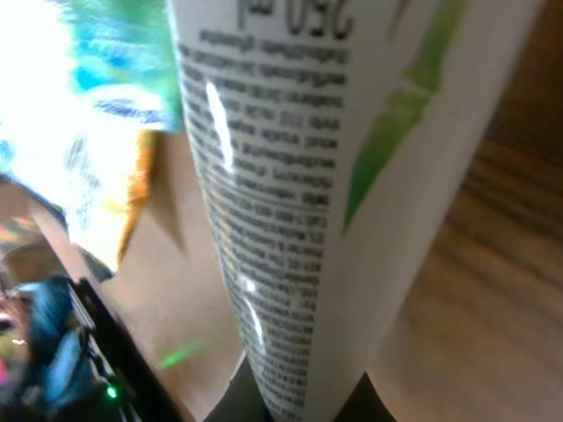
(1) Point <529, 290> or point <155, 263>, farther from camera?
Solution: Point <155, 263>.
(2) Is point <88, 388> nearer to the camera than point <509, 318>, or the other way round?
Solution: Point <509, 318>.
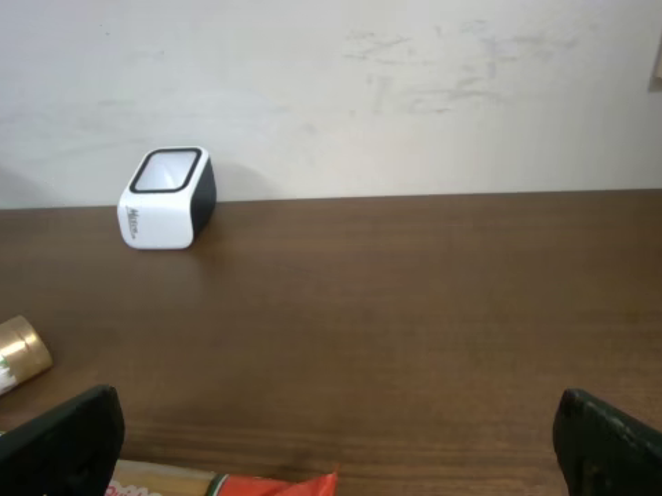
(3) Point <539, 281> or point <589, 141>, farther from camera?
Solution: Point <589, 141>.
